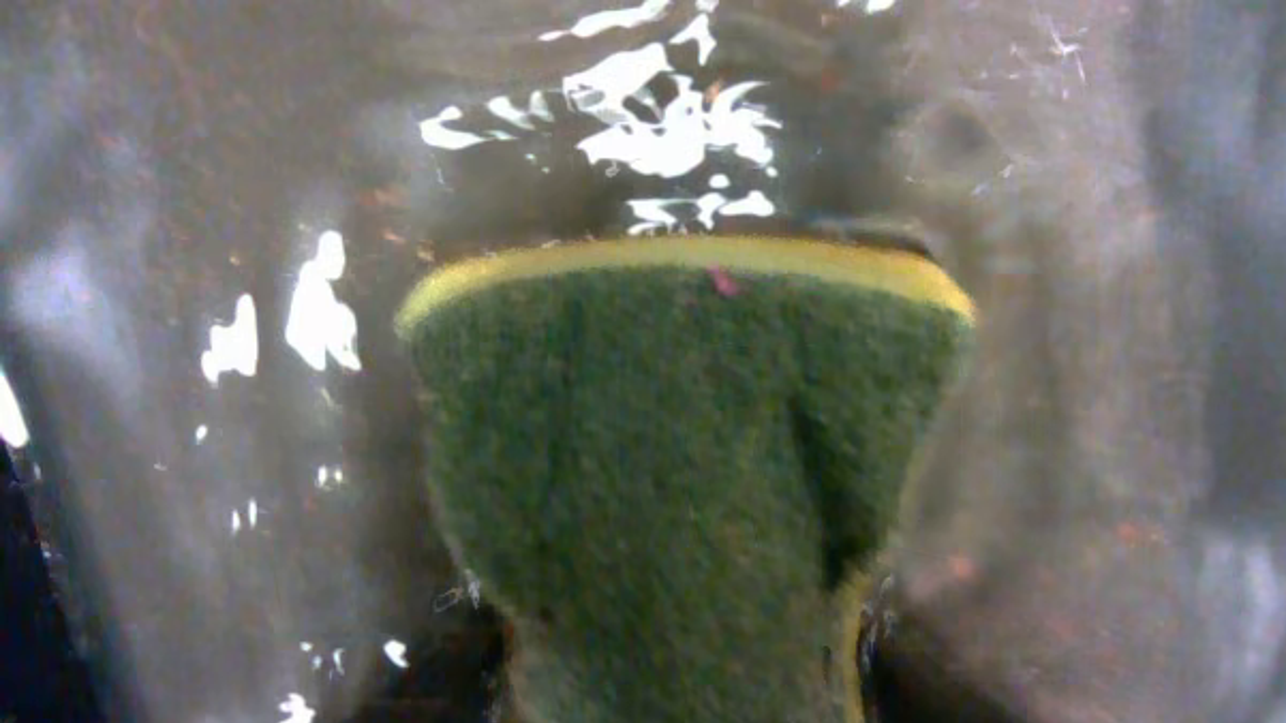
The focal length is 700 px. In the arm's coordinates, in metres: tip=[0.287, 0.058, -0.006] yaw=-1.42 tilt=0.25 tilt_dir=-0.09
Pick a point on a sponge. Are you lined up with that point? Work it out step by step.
Sponge: pixel (681, 383)
Spot straight below the gripper: (677, 637)
Gap right in the picture ≈ 0.000 m
Gap up in the picture ≈ 0.037 m
Picture right, in the arm's axes = (cos(yaw), sin(yaw)) = (cos(-1.42), sin(-1.42)) = (0.150, -0.989)
Picture up, in the arm's axes = (-sin(yaw), cos(yaw)) = (0.989, 0.150)
Move = gap right × picture right + gap up × picture up = 0.000 × (0.150, -0.989) + 0.037 × (0.989, 0.150) = (0.037, 0.006) m
Target = tip + move = (0.287, 0.058) + (0.037, 0.006) = (0.324, 0.064) m
Length of the move = √(0.037² + 0.006²) = 0.037 m
Lined up (within 0.02 m)? 0.037 ≥ 0.02, so no
